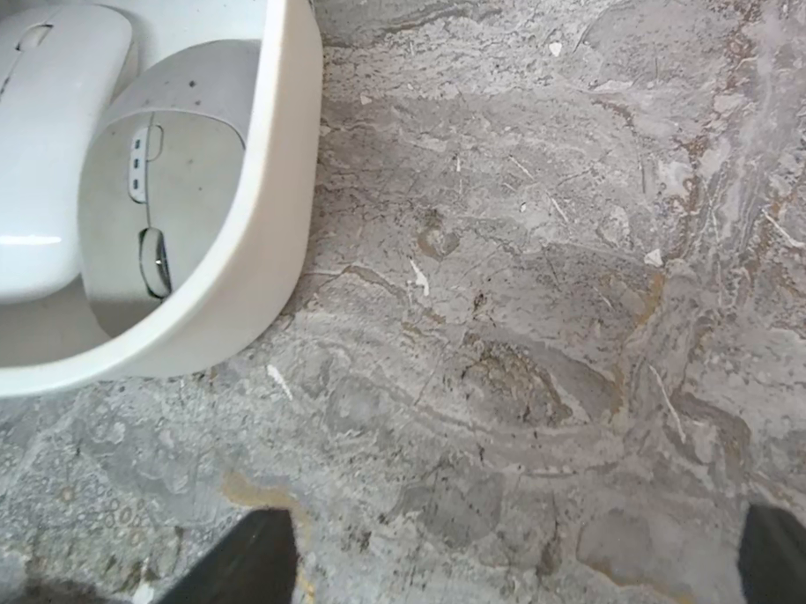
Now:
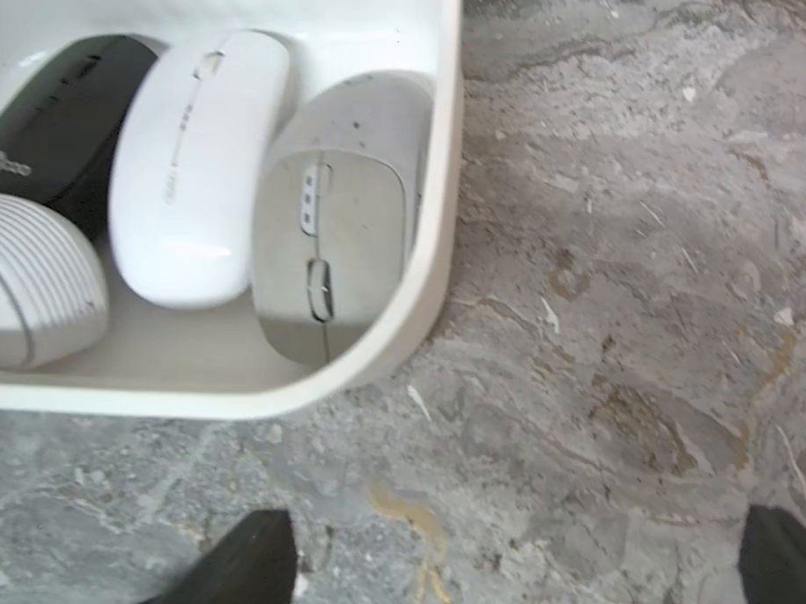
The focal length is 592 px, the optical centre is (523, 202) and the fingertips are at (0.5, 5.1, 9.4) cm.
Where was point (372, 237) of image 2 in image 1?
[208, 198]
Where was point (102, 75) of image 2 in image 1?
out of view
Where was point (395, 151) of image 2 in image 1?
[235, 106]
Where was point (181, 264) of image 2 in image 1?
out of view
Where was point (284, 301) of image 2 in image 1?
[115, 280]
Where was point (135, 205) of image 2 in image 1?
out of view
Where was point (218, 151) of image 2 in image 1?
[40, 126]
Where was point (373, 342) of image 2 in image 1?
[190, 295]
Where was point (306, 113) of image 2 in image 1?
[141, 79]
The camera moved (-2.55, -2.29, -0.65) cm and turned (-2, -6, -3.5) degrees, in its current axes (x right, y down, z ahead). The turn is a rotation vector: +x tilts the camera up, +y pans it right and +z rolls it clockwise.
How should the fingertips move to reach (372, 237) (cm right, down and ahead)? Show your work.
In image 1: (208, 198)
Lens distortion: small
Without the rotation = (208, 198) rotated by (2, 6, 3.5) degrees = (285, 161)
Disparity in x = 285 − 372 = -87 px
Pixels from centre = 285 − 523 = -238 px
Depth = (focal length × move right − pixels from centre × move ahead) / disparity = (592 × (-2.55) − (-238) × (-0.65)) / (-87) = (-1509.6 − 154.7) / (-87) = -1664.3 / (-87) = 19.1 cm
Right of the camera = (x − centre x) × depth / focal length = (372 − 523) × 19.1 / 592 = -4.9 cm
Down from the camera = (y − centre y) × depth / focal length = (237 − 202) × 19.1 / 592 = 1.1 cm
Offset = (right, down, depth) − fingertips = (-4.9, 1.1, 19.1) − (0.5, 5.1, 9.4) = (-5.4, -4.0, 9.7) cm
Between the fingers? no
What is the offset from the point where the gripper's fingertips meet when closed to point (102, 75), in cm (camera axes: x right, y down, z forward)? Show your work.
In image 1: out of view, so can't triangulate
Estimated depth ≈ 24.6 cm
Right of the camera ≈ -17.5 cm
Down from the camera ≈ -4.9 cm
Offset = (right, down, depth) − fingertips = (-17.5, -4.9, 24.6) − (0.5, 5.1, 9.4) = (-18.0, -10.0, 15.2) cm
Between the fingers? no
